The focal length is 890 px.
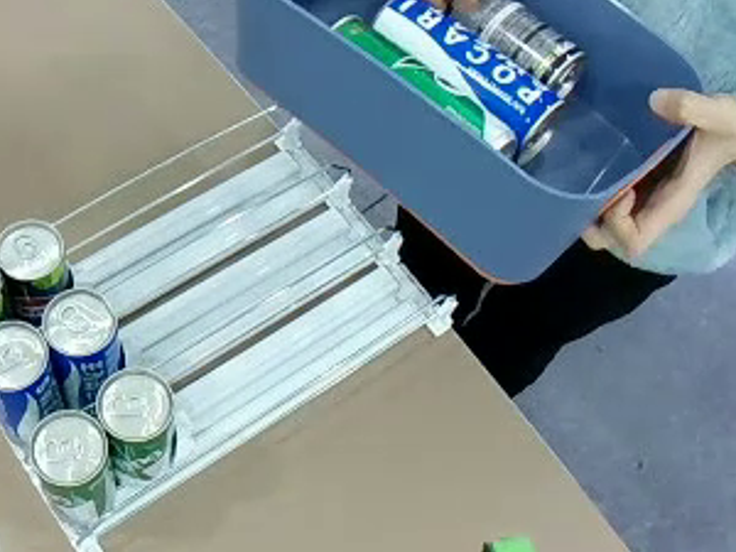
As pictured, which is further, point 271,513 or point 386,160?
point 271,513

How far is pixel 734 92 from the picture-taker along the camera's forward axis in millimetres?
595

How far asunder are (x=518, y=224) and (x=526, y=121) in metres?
0.074

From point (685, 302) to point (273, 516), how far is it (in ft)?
5.148

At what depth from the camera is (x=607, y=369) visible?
6.188 feet

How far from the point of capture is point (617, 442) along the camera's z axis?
5.954ft

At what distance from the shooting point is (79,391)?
0.625 metres

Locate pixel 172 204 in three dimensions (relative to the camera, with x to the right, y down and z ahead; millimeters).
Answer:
(-177, -66, 796)

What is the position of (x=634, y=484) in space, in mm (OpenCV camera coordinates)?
(570, 429, 1780)

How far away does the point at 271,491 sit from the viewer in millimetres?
692

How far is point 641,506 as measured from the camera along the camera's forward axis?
1.765 metres

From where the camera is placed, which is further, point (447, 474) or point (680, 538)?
point (680, 538)

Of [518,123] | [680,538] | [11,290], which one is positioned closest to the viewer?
[518,123]

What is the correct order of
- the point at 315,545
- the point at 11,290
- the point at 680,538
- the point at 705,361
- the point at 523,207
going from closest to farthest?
the point at 523,207 → the point at 11,290 → the point at 315,545 → the point at 680,538 → the point at 705,361

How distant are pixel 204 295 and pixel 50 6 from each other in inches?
15.23

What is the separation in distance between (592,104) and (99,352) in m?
0.389

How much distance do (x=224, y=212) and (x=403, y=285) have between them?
17.6cm

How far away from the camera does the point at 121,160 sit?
80.7 cm

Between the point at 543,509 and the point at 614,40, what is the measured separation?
1.273ft

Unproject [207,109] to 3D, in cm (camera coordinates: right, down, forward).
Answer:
(-15.6, -16.6, 85.4)

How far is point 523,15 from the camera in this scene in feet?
1.921

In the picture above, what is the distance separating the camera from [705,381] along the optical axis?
1929mm

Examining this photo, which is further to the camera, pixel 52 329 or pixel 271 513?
pixel 271 513
